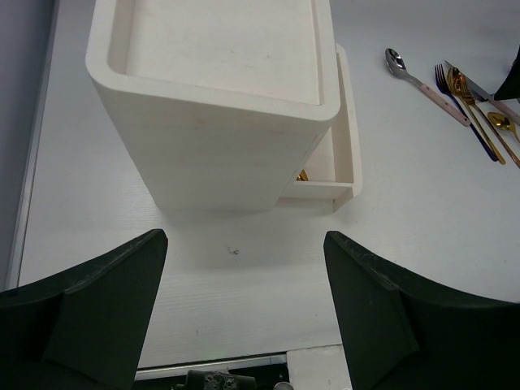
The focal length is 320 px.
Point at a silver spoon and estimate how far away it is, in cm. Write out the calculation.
Position in the image: (394, 61)
Endpoints: (385, 54), (455, 119)
Apparent size = √((455 - 385)² + (119 - 54)²) = 96 px
Physical size ≈ 18.0 cm
Distance = focal length × physical size / apparent size = 320 × 18.0 / 96 = 60.0 cm
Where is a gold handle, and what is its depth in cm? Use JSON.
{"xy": [488, 140], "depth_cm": 58.5}
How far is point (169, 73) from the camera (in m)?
0.260
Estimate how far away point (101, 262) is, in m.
0.098
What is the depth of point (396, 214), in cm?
51.3
